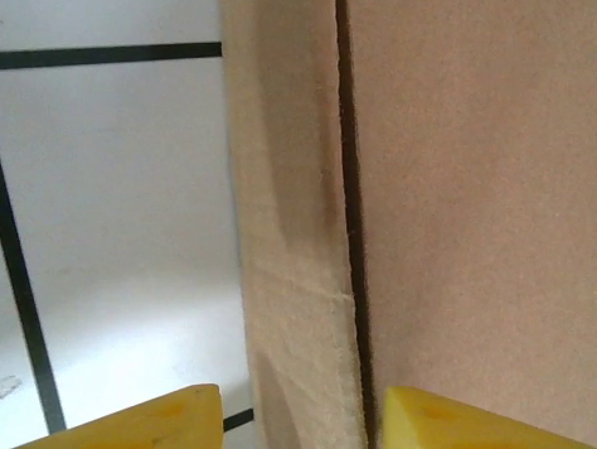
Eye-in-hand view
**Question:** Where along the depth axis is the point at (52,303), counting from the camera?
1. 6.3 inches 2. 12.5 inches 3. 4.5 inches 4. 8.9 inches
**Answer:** 3

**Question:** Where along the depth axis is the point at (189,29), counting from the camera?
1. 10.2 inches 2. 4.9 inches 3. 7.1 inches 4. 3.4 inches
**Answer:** 2

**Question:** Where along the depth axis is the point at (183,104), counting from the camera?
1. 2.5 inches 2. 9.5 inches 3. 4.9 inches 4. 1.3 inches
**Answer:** 3

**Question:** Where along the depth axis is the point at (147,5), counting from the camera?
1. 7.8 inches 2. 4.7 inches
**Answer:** 2

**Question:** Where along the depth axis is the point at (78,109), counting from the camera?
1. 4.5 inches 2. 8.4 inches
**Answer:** 1

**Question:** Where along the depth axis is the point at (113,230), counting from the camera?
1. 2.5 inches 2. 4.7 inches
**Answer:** 2

